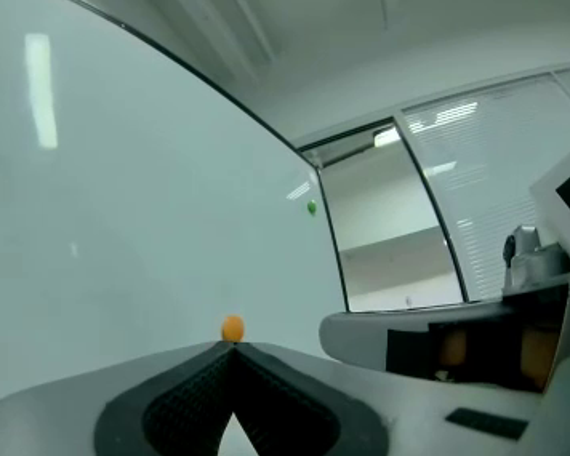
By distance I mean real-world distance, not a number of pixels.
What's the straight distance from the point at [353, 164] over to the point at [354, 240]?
Estimated: 1.059 metres.
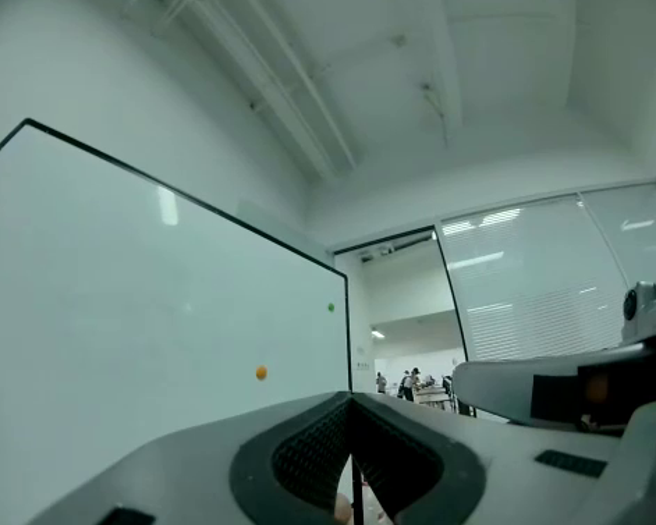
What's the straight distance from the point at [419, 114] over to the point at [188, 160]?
Estimated: 2.115 metres.
